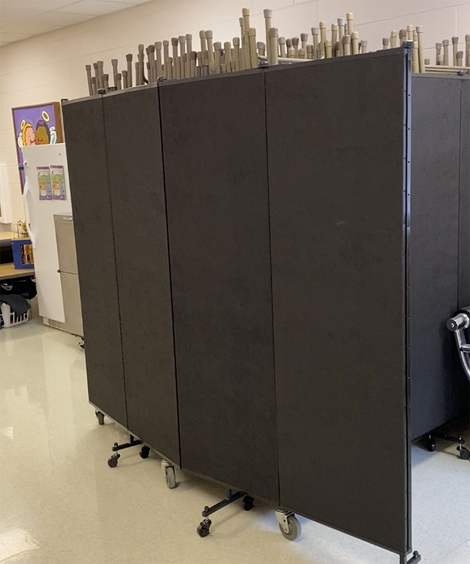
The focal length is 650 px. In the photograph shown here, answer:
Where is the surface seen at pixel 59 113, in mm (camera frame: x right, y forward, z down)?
(-1973, 7340, -1888)

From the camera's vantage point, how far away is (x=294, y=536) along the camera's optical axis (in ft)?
9.02

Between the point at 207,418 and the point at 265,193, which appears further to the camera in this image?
the point at 207,418

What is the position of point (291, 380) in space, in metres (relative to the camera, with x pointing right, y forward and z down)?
(0.22, 2.60, 0.39)

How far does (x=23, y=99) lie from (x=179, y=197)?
236 inches

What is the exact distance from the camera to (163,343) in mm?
3139

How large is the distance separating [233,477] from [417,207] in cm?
154

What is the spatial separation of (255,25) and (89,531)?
12.9ft

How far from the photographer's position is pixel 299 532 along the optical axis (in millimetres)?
2750

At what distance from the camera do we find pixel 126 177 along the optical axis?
3.19 m

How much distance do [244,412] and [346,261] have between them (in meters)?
0.87

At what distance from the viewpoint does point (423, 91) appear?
10.1ft

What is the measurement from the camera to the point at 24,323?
6.60m

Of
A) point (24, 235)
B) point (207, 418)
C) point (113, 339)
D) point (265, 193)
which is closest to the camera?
point (265, 193)

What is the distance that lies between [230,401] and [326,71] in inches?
56.3

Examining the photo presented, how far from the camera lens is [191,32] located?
5.64 meters

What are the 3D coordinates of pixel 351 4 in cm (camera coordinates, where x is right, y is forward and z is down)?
(78, 440, -187)

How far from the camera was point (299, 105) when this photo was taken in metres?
2.34

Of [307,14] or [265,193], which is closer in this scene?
[265,193]

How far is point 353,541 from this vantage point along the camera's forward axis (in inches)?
108

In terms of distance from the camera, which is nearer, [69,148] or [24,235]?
[69,148]

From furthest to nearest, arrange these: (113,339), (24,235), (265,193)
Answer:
1. (24,235)
2. (113,339)
3. (265,193)

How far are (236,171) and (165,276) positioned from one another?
68cm
